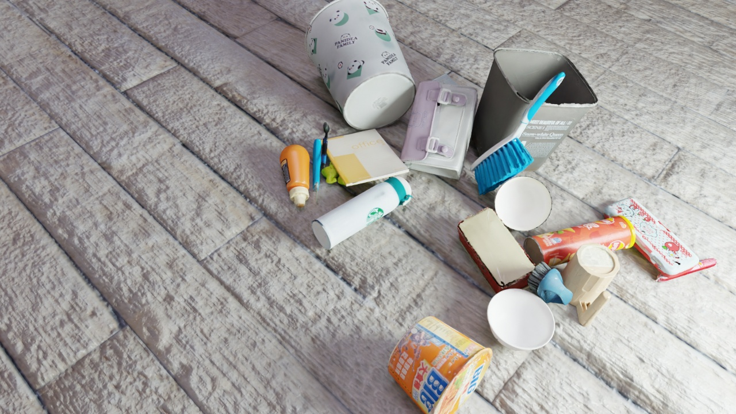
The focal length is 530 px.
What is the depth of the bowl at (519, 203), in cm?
111.9
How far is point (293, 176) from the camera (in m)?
1.118
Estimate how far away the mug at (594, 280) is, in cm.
98.9
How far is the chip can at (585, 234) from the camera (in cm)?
107.1
